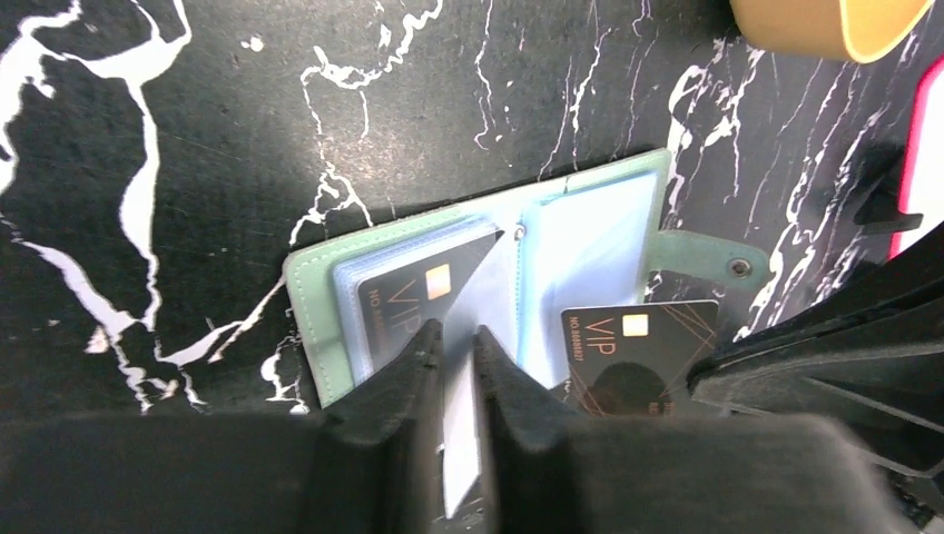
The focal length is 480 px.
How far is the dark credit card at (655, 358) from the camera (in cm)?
18.1
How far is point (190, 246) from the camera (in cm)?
12.1
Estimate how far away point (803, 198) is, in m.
0.293
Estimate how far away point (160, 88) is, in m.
0.104
